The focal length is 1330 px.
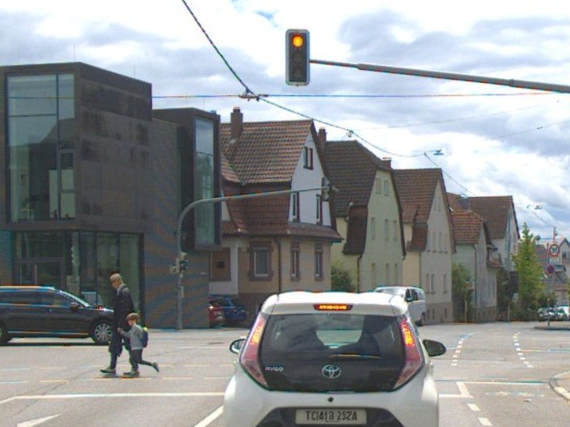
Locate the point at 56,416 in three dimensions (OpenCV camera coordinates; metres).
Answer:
(-2.78, 2.39, 16.62)

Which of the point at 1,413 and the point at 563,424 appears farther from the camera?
the point at 1,413

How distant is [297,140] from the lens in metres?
75.0

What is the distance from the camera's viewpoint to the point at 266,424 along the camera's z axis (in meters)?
9.48

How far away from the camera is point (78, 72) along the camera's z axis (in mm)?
52886

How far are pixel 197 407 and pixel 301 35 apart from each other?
9.67 metres

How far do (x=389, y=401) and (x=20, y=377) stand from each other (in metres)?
16.8

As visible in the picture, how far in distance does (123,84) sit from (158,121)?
4443 millimetres

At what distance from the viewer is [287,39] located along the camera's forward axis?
82.8ft

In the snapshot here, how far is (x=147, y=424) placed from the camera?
15.2 m

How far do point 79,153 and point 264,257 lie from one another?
2170 centimetres

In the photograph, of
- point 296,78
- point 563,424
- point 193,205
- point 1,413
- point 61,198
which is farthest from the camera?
point 193,205

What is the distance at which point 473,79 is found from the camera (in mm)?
25493

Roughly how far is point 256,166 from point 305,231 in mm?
4413

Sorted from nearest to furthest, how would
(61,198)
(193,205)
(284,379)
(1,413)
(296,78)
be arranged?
(284,379) < (1,413) < (296,78) < (61,198) < (193,205)

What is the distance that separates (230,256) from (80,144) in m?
21.4

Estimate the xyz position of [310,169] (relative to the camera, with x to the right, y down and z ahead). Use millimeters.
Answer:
(1446, -2360, 75619)

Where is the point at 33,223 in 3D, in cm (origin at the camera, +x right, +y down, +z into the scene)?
(-972, 43, 5341)

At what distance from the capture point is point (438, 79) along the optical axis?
25.5 metres

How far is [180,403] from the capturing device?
18291 millimetres

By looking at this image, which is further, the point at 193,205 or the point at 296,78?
the point at 193,205

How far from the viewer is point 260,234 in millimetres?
71936

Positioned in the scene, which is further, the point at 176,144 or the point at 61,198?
the point at 176,144
